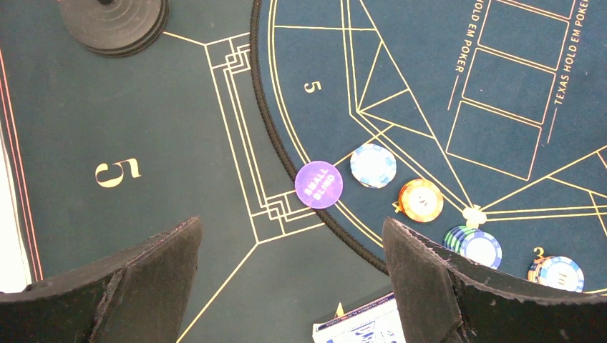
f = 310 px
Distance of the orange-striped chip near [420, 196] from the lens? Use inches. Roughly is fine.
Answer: roughly 12 in
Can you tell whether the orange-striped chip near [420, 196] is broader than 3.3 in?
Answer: no
